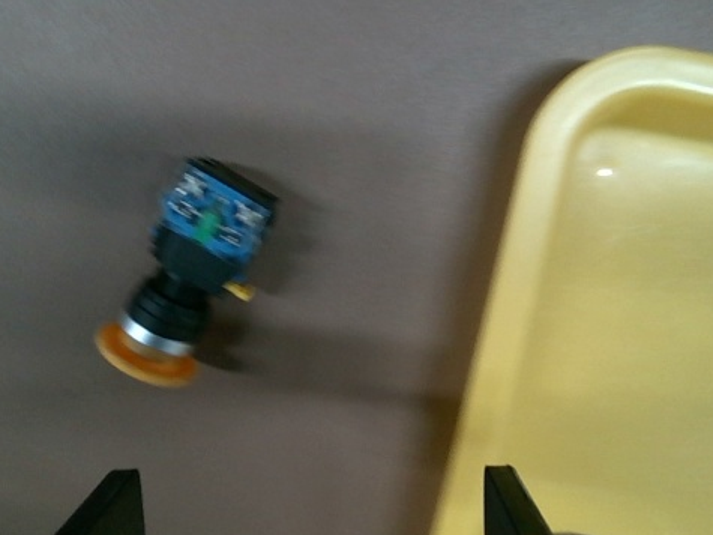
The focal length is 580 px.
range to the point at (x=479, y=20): 20 cm.
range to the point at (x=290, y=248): 23 cm.
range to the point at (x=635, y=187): 22 cm.
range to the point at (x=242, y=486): 25 cm.
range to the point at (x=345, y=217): 22 cm.
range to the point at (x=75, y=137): 22 cm.
